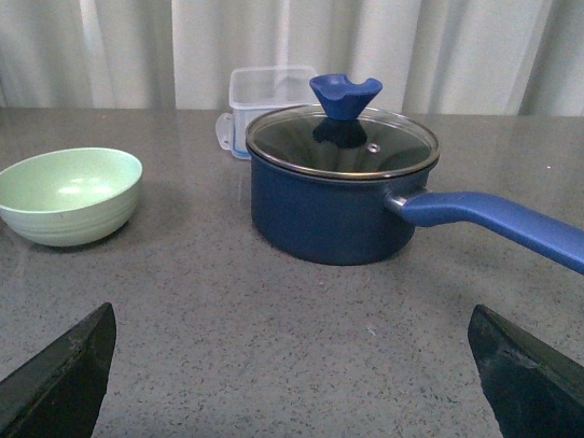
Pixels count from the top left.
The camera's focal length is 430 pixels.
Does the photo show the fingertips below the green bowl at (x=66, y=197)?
Yes.
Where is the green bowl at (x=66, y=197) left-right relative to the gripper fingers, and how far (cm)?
19.3 cm to the left.
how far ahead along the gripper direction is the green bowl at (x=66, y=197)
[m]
0.307 m.
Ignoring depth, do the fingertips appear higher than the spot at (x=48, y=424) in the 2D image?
Yes.
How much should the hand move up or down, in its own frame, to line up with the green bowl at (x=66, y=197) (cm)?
12.7 cm down.
